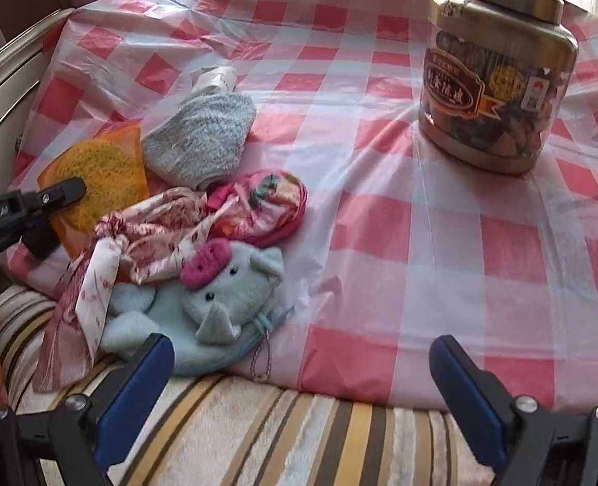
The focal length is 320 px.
* **Euclidean distance the point at (514, 253) to the light blue plush elephant located at (220, 308) (meters):** 0.206
* **true distance the point at (424, 395) to the striped towel located at (272, 468) (meters):** 0.093
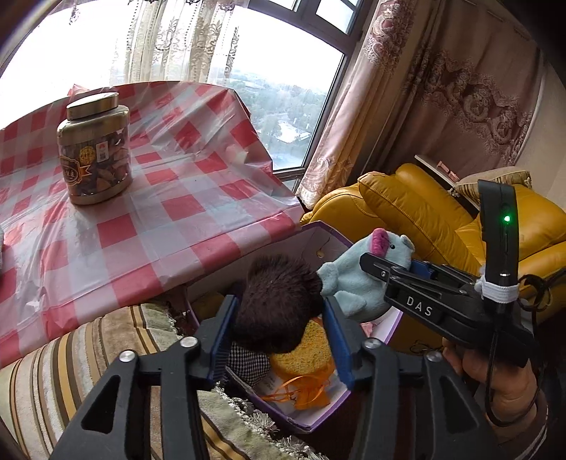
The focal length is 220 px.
* **Euclidean distance the dark brown fuzzy glove located at (279, 300) to the yellow sponge located at (305, 357) (meters):** 0.185
* **true distance the purple box located at (318, 420) to the point at (207, 416) (meters):** 0.150
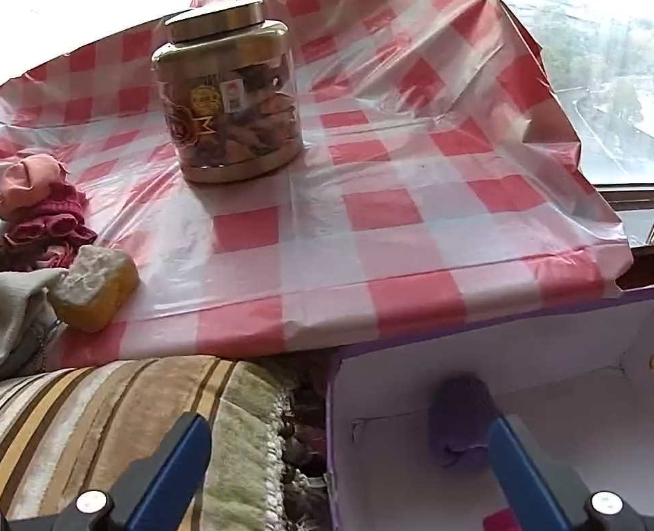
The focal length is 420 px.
* **Euclidean distance the purple cloth located at (456, 426) to the point at (347, 505) (meters):** 0.110
* **true distance the point at (6, 424) to the point at (471, 125) (meters):** 0.479
